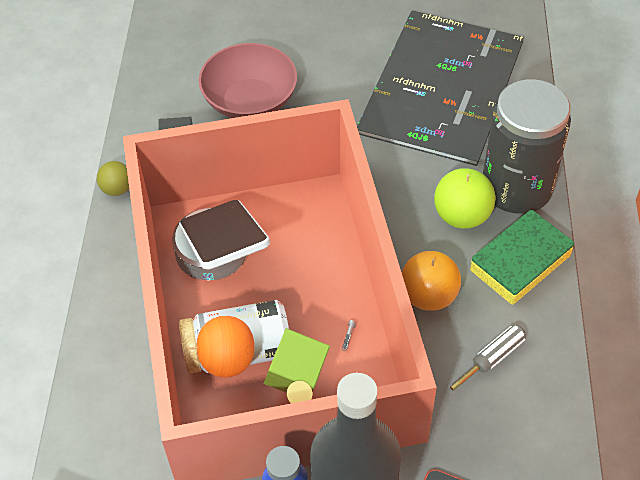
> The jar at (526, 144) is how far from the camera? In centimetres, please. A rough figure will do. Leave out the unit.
115
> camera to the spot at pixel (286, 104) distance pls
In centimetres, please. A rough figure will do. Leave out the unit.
137
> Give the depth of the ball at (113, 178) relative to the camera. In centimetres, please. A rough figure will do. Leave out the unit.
125
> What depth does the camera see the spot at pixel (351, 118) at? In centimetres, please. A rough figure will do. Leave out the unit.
119
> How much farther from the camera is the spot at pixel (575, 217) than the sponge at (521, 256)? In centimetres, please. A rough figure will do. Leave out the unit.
82
